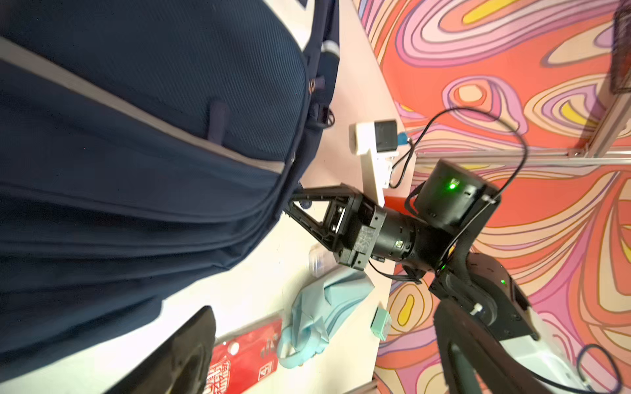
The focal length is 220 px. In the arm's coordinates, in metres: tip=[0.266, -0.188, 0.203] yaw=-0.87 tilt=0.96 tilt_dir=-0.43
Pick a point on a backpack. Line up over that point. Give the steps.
Backpack: pixel (165, 117)
Going straight down, the gripper lands at: (193, 253)
Gap right in the picture ≈ -0.020 m
Gap up in the picture ≈ 0.088 m
Picture right, in the arm's axes = (cos(yaw), sin(yaw)) = (cos(-0.87), sin(-0.87)) = (0.645, -0.764)
Picture up, in the arm's axes = (-sin(yaw), cos(yaw)) = (0.764, 0.645)
Move = gap right × picture right + gap up × picture up = -0.020 × (0.645, -0.764) + 0.088 × (0.764, 0.645) = (0.054, 0.072) m
New position = tip + move = (0.266, -0.188) + (0.054, 0.072) = (0.320, -0.116) m
Length of the move = √(0.054² + 0.072²) = 0.090 m
Lined up before moving (within 0.02 m)? 0.090 ≥ 0.02, so no
